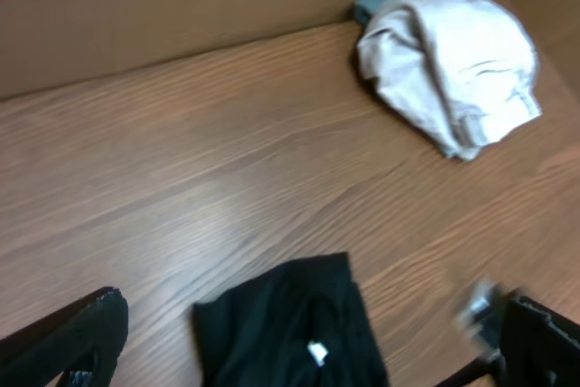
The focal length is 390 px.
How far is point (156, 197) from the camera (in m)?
0.455
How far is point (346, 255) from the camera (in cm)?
51.2
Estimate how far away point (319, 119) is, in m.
0.578
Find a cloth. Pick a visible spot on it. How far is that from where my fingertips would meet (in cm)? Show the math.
Where the fingertips would meet: pixel (313, 309), depth ~ 9.5 cm
Cloth: pixel (284, 331), depth ~ 43.1 cm
Ahead = object depth - fingertip depth = 43.1 - 9.5 = 33.6 cm
Right of the fingertips ~ -3.5 cm
Down from the fingertips ~ 14.4 cm
Straight-line distance = sqrt(ahead**2 + right**2 + down**2) = sqrt(33.6**2 + (-3.5)**2 + 14.4**2) = 36.7 cm
